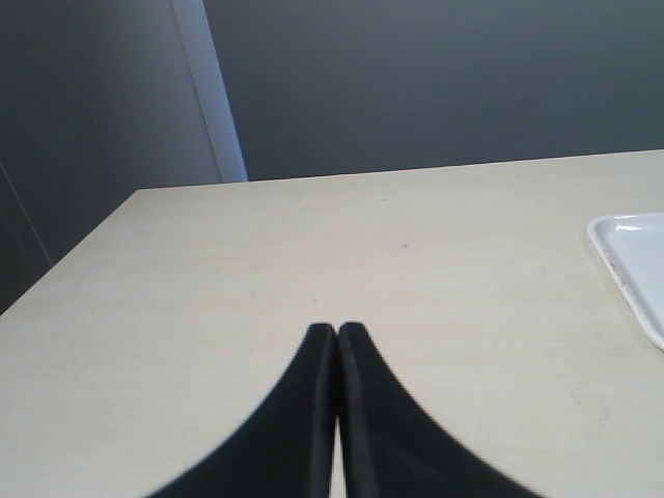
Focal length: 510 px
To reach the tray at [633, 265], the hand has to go right.
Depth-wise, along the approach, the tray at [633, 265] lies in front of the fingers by thirty-one centimetres.
